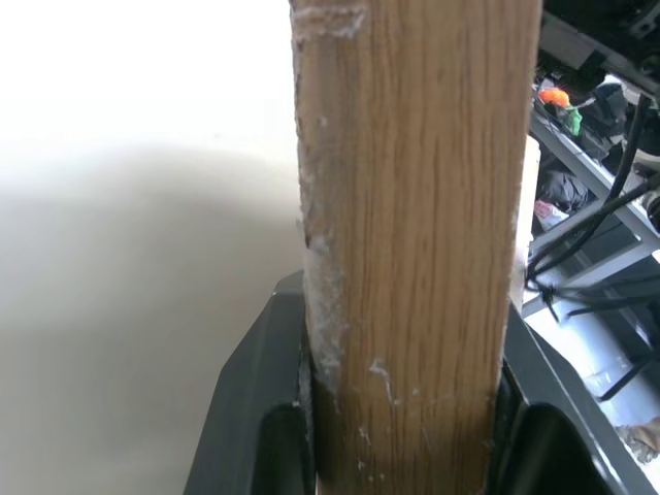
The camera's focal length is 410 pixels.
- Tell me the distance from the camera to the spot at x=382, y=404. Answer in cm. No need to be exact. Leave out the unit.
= 6
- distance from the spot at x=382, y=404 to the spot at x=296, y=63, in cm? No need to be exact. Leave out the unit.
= 5
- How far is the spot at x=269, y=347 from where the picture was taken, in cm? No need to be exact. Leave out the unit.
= 6
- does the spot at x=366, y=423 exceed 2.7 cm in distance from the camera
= Yes.
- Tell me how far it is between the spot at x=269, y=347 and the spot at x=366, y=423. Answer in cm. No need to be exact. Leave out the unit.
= 2
